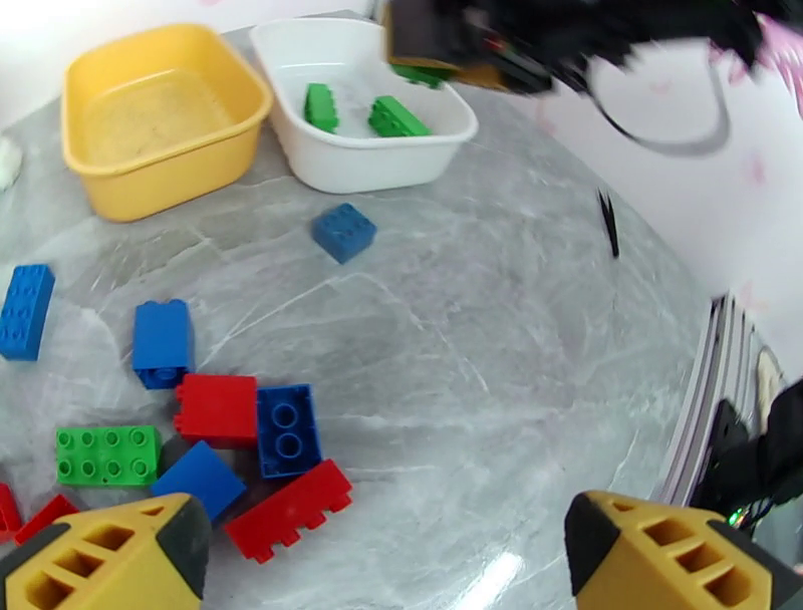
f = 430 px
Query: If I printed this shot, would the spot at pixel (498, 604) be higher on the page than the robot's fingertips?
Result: No.
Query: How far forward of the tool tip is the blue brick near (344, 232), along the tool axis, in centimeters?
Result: Approximately 21.7 cm.
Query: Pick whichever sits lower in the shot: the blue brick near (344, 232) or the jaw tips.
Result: The jaw tips.
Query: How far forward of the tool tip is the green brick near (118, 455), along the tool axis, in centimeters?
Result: Approximately 6.3 cm.
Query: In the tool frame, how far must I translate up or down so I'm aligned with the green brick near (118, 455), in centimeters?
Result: Down by 6.0 cm.
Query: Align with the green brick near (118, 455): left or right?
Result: Left.
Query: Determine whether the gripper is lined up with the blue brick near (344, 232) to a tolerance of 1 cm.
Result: No.
